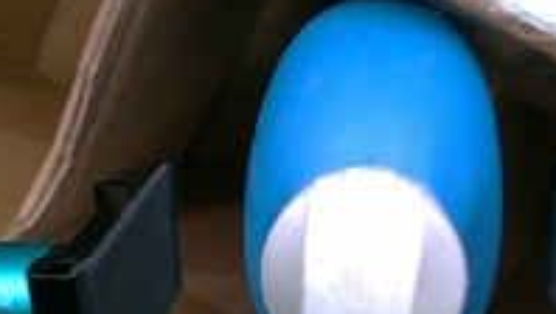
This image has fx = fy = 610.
Which is nearest the camera out of point (x=21, y=149) and point (x=183, y=127)?
point (x=21, y=149)
For this photo, is point (x=195, y=32) or point (x=279, y=21) closer to the camera?
point (x=195, y=32)
What's the length of the vector from point (x=279, y=21) to point (x=119, y=4)?
16.1cm
